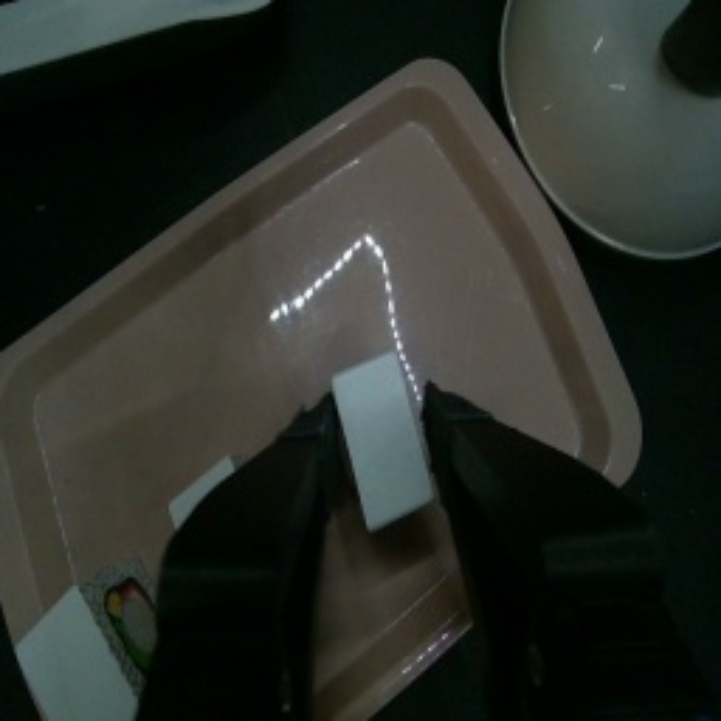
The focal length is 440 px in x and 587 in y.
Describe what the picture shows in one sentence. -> A dark gripper holds a small white block over a pinkish tray with other pale blocks on it, while a round whitish object with a dark knob sits at the upper right on a dark surface.
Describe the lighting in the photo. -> Dim, with bright reflections on the tray
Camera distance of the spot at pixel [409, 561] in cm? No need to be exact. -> 17 cm.
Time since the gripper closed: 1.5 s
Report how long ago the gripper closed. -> 1.5 s
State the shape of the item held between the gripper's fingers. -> A rectangular block
